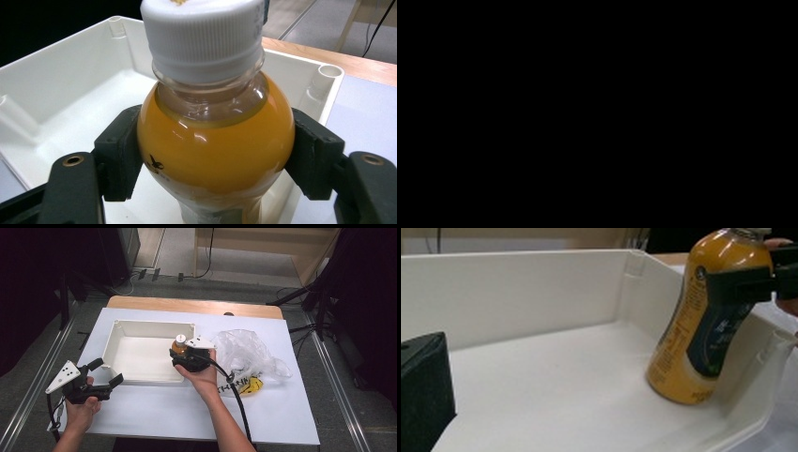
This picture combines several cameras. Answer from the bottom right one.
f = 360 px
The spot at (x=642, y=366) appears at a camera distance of 13.3 inches.
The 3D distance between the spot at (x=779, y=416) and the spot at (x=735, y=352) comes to 2.8 inches.
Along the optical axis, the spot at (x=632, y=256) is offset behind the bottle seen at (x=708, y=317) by 4.5 inches.
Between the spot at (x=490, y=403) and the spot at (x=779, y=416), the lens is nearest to the spot at (x=490, y=403).
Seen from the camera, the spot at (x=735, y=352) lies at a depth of 12.1 inches.
